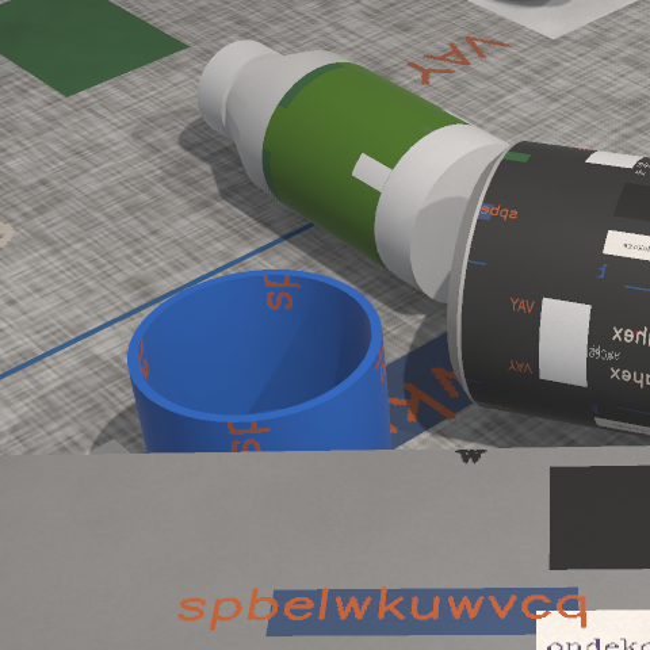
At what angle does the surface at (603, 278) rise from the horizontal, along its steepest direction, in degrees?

About 48°.

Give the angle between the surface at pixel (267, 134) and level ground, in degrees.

About 64°.

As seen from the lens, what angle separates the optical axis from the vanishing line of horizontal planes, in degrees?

About 35°.

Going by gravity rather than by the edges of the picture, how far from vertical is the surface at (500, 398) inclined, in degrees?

About 28°.

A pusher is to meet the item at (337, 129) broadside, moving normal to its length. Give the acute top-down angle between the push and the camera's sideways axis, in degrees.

About 33°.

